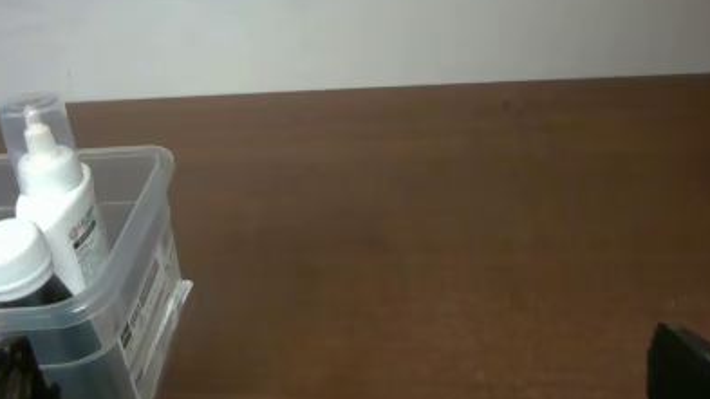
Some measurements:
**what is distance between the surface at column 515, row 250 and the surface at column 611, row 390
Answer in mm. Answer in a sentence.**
The Euclidean distance from the surface at column 515, row 250 to the surface at column 611, row 390 measures 110 millimetres.

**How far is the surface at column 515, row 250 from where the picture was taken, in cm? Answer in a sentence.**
From where the picture was taken, the surface at column 515, row 250 is about 38.7 centimetres away.

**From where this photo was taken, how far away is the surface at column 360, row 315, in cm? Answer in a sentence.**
The range from the camera to the surface at column 360, row 315 is 34.6 centimetres.

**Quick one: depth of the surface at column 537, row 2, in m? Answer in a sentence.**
In camera coordinates, the surface at column 537, row 2 has a depth of 0.565 metres.

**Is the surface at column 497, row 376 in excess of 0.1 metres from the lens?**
Yes.

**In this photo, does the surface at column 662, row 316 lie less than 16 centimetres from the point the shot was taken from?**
No.

